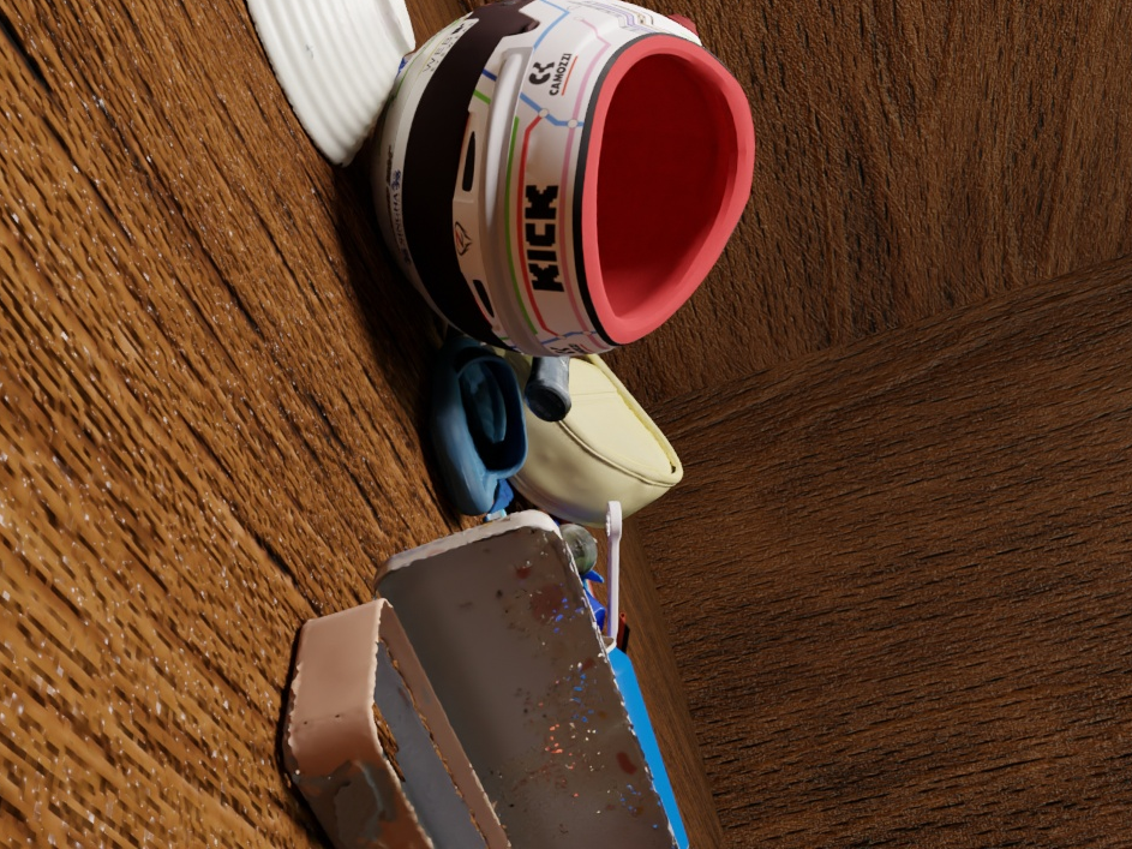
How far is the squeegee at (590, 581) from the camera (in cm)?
88.3
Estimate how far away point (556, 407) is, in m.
1.092
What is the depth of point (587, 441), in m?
0.923
